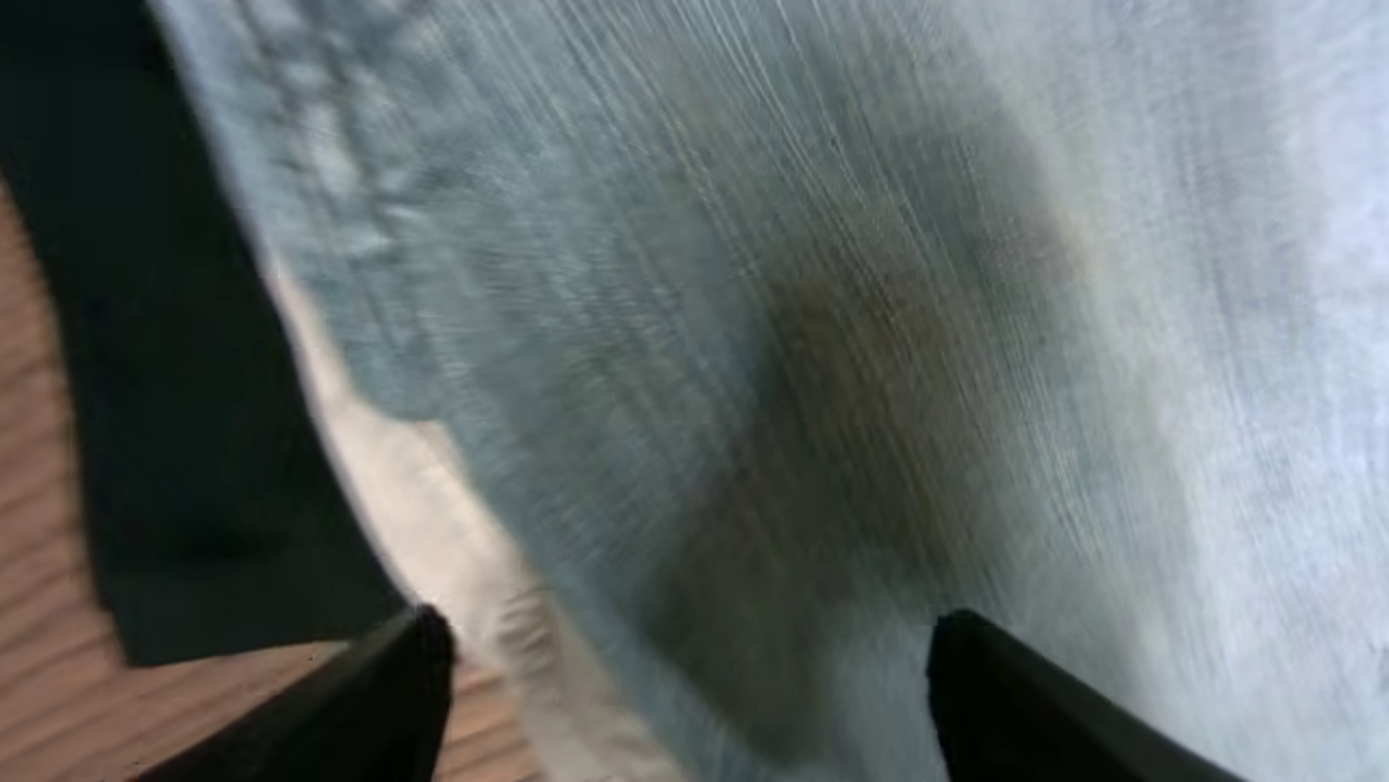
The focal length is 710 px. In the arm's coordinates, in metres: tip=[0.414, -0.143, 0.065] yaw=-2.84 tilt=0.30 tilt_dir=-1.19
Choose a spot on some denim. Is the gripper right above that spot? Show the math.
Denim: at (1021, 435)
Where the gripper would land: (692, 560)
Gap right in the image ≈ 0.055 m
Gap up in the image ≈ 0.024 m
Image right, in the arm's axes = (cos(yaw), sin(yaw)) = (cos(-2.84), sin(-2.84)) = (-0.955, -0.297)
Image up, in the arm's axes = (-sin(yaw), cos(yaw)) = (0.297, -0.955)
Move = gap right * image right + gap up * image up = 0.055 * (-0.955, -0.297) + 0.024 * (0.297, -0.955) = (-0.045, -0.039) m
Target = tip + move = (0.414, -0.143) + (-0.045, -0.039) = (0.369, -0.182) m
Distance to move = sqrt((-0.045)^2 + (-0.039)^2) = 0.060 m
Lined up (within 0.02 m)? 0.060 >= 0.02, so no
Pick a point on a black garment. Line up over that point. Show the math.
Black garment: at (233, 563)
Where the gripper would land: (692, 560)
Gap right in the image ≈ -0.110 m
Gap up in the image ≈ -0.017 m
Image right, in the arm's axes = (cos(yaw), sin(yaw)) = (cos(-2.84), sin(-2.84)) = (-0.955, -0.297)
Image up, in the arm's axes = (-sin(yaw), cos(yaw)) = (0.297, -0.955)
Move = gap right * image right + gap up * image up = -0.110 * (-0.955, -0.297) + (-0.017) * (0.297, -0.955) = (0.100, 0.049) m
Target = tip + move = (0.414, -0.143) + (0.100, 0.049) = (0.514, -0.094) m
Distance to move = sqrt(0.100^2 + 0.049^2) = 0.111 m
Already lined up (within 0.02 m)? 0.111 >= 0.02, so no
